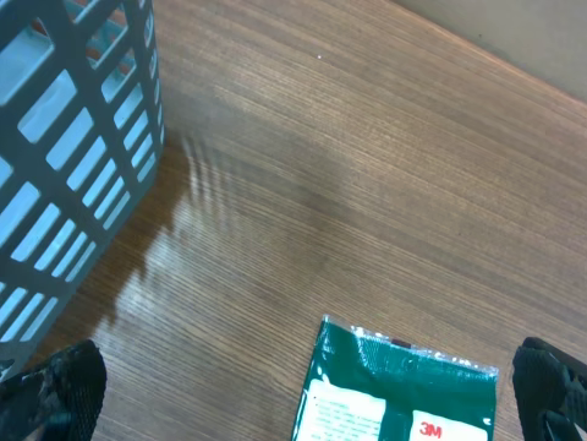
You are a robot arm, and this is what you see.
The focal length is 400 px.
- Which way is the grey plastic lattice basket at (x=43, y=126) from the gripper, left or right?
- For the grey plastic lattice basket at (x=43, y=126), it's left.
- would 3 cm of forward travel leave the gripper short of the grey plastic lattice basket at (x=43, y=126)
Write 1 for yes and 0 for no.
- 1
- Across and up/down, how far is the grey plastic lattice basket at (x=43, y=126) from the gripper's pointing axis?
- The alignment correction needed for the grey plastic lattice basket at (x=43, y=126) in the gripper frame is 9.8 cm to the left and 4.0 cm up.
